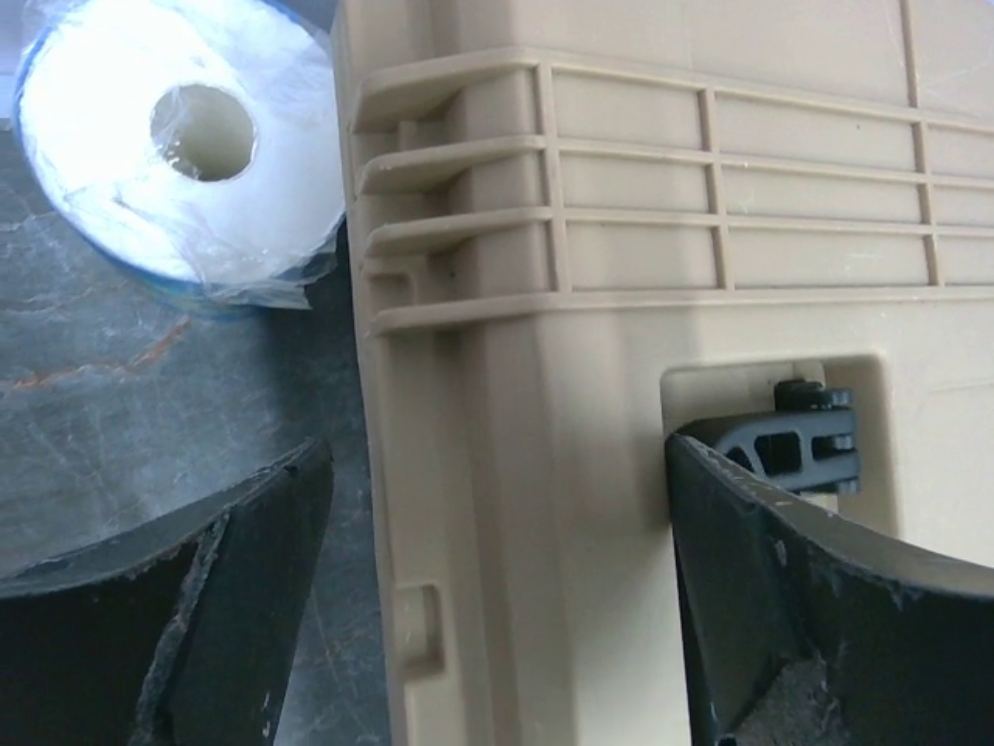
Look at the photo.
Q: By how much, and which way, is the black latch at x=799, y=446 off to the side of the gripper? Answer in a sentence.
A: The TCP must translate sideways to align with the black latch at x=799, y=446, by 80 millimetres right.
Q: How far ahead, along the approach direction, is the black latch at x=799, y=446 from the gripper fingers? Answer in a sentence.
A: The remaining forward travel before the fingers are even with the black latch at x=799, y=446 is 8 millimetres.
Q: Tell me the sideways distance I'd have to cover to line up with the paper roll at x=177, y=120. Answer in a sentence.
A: To be in line with the paper roll at x=177, y=120, the fingertips should slide 113 millimetres left.
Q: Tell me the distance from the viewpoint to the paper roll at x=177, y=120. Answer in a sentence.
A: The distance between the camera and the paper roll at x=177, y=120 comes out to 213 millimetres.
